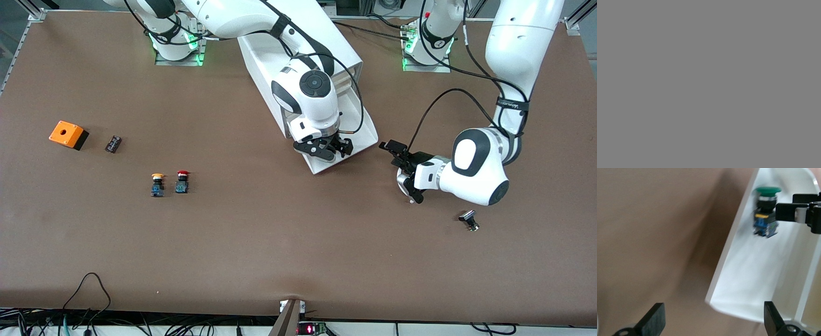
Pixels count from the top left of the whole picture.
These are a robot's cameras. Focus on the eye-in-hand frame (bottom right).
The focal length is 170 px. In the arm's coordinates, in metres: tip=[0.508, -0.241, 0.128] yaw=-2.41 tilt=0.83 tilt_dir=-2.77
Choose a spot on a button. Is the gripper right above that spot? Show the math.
Button: pixel (766, 209)
Where the gripper would land: (654, 263)
Gap right in the image ≈ 0.151 m
Gap up in the image ≈ 0.070 m
Image right, in the arm's axes = (cos(yaw), sin(yaw)) = (cos(-2.41), sin(-2.41)) = (-0.744, -0.668)
Image up, in the arm's axes = (-sin(yaw), cos(yaw)) = (0.668, -0.744)
Move = gap right × image right + gap up × image up = 0.151 × (-0.744, -0.668) + 0.070 × (0.668, -0.744) = (-0.066, -0.153) m
Goal = tip + move = (0.508, -0.241) + (-0.066, -0.153) = (0.442, -0.394) m
Distance to move = √((-0.066)² + (-0.153)²) = 0.167 m
Lined up (within 0.02 m)? 0.167 ≥ 0.02, so no
